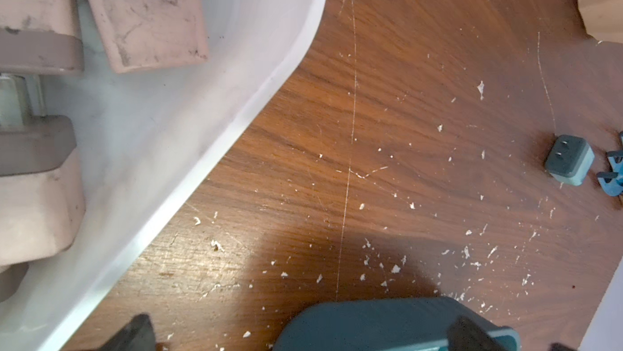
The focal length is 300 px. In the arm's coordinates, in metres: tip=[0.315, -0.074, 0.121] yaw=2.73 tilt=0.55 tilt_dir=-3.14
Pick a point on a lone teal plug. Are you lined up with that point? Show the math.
Lone teal plug: pixel (570, 160)
Where the gripper would land: (215, 194)
Offset right in the picture ≈ 0.369 m
Offset up in the picture ≈ -0.025 m, after correcting for the viewing angle (in raw pixels, the point is above the landing spot)
Picture right, in the arm's axes = (cos(yaw), sin(yaw)) = (cos(2.73), sin(2.73)) = (-0.916, 0.400)
Picture up, in the arm's axes = (-sin(yaw), cos(yaw)) = (-0.400, -0.916)
Move = offset right × picture right + offset up × picture up = 0.369 × (-0.916, 0.400) + (-0.025) × (-0.400, -0.916) = (-0.328, 0.171) m
Goal = tip + move = (0.315, -0.074) + (-0.328, 0.171) = (-0.013, 0.097) m
Length of the move = √((-0.328)² + 0.171²) = 0.370 m
Lined up (within 0.02 m)? 0.370 ≥ 0.02, so no
